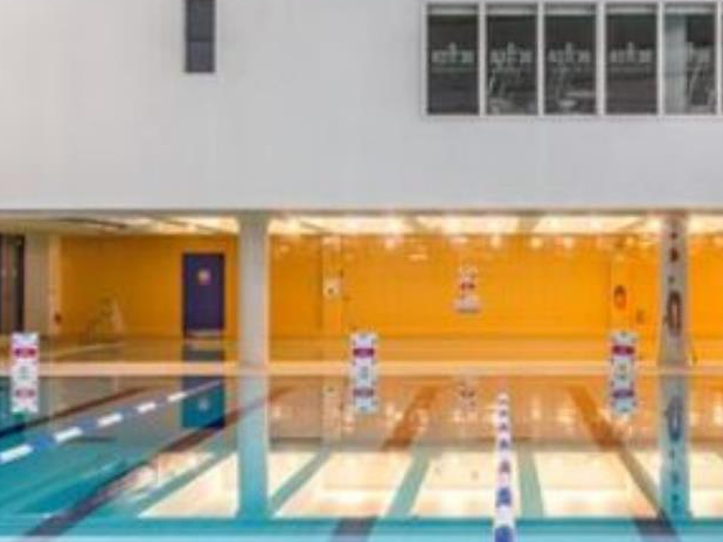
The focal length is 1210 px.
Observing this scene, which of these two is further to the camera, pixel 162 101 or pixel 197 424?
pixel 162 101

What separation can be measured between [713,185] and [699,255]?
354 inches

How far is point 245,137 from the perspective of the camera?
1675cm

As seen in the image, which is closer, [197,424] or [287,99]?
[197,424]

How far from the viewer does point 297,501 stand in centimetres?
770

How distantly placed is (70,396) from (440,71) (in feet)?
20.7

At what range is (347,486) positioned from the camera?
824 cm

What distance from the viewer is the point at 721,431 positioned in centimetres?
1047

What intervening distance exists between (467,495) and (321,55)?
388 inches

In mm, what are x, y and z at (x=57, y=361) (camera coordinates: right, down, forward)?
(-4662, 1386, 19550)

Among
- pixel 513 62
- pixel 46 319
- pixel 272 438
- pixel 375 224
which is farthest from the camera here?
pixel 46 319

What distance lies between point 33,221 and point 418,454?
42.1 ft

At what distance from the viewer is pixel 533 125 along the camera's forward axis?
16.3 metres

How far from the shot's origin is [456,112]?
16366 mm

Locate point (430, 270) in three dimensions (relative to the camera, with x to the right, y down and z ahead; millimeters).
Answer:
(1422, -12, 25056)

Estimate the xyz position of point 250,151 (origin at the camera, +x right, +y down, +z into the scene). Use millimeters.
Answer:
(-1499, -1636, 16769)

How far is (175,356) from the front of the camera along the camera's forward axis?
20.3 m

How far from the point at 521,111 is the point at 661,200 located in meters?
2.25

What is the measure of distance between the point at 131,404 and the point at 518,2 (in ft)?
24.0

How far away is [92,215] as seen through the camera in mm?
17664

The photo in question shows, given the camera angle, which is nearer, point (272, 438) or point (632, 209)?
point (272, 438)

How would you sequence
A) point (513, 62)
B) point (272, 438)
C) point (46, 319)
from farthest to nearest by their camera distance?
point (46, 319), point (513, 62), point (272, 438)

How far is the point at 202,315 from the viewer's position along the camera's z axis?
26.8 metres
